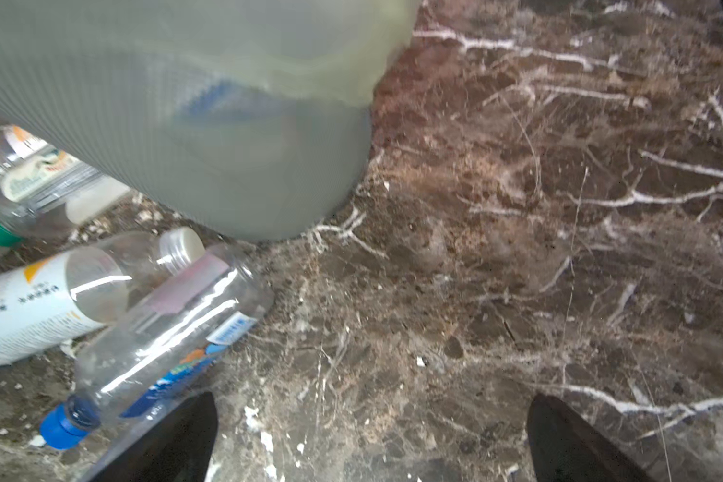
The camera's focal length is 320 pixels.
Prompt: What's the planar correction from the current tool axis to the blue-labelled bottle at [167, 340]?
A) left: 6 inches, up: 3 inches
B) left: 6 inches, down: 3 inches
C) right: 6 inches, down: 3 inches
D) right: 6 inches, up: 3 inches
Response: B)

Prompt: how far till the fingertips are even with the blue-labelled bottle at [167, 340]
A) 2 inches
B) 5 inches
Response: B)

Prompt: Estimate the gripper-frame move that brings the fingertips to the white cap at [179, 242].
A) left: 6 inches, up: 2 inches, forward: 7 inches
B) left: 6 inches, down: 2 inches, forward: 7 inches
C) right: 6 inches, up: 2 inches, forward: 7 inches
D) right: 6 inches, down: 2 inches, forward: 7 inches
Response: B)

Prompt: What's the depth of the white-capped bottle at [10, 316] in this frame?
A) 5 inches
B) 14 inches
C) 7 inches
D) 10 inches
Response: D)

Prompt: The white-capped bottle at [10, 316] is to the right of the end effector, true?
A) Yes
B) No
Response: B)

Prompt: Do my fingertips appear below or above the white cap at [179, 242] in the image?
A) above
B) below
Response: B)

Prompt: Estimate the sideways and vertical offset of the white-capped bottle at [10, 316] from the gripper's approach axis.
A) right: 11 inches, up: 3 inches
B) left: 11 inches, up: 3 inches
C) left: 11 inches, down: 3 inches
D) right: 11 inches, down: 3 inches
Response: C)

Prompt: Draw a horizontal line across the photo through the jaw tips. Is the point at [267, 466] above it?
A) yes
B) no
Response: B)

